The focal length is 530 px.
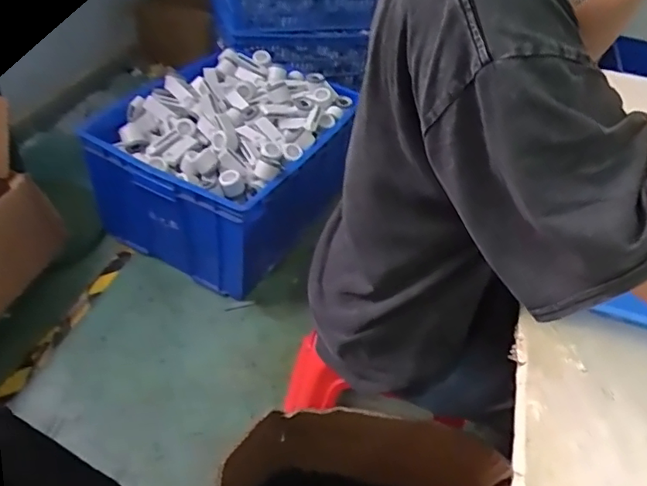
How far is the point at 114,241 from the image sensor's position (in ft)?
5.201

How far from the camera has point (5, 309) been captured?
1.356 metres

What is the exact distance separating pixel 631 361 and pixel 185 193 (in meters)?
1.042

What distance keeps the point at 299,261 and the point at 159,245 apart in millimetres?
429

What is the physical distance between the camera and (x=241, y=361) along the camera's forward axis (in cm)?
135.7

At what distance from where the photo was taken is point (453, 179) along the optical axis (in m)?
0.464

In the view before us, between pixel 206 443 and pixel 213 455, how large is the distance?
0.104 ft

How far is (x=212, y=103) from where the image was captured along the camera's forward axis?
1.548 metres

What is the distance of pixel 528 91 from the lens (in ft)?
1.250

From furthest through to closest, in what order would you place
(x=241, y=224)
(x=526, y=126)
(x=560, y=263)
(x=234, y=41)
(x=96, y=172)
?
(x=234, y=41)
(x=96, y=172)
(x=241, y=224)
(x=560, y=263)
(x=526, y=126)

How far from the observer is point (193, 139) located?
1440mm

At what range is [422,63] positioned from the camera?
0.444 metres

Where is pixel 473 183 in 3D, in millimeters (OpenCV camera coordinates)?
(130, -52, 457)

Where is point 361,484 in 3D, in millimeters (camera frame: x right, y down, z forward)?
(72, 456, 993)

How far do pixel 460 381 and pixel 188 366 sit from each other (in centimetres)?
82.8

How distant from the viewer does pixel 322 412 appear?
81.7cm

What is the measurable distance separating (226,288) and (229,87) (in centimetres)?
64.3

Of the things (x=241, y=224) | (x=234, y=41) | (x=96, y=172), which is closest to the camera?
(x=241, y=224)

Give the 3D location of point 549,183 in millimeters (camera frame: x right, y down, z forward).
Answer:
(173, -46, 403)

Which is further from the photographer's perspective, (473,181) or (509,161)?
(473,181)

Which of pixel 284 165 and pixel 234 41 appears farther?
pixel 234 41

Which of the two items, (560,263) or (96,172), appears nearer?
(560,263)

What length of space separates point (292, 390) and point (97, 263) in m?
0.681
